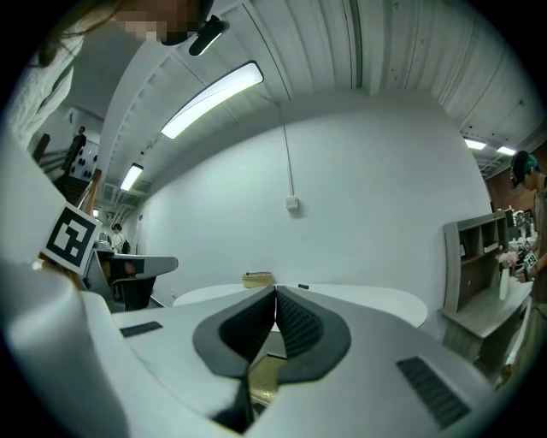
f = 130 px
[request] depth of the point at <282, 180>
[reply] 1.055 meters
[request] depth of the point at <242, 188>
[reply] 1.202 meters
[request] depth of the point at <164, 168>
[reply] 2.097 meters
[request] depth of the point at <185, 161>
[reply] 1.789 meters
[request] depth of the point at <310, 287>
[reply] 0.754 meters
[request] depth of the point at <194, 115>
[reply] 0.947 meters
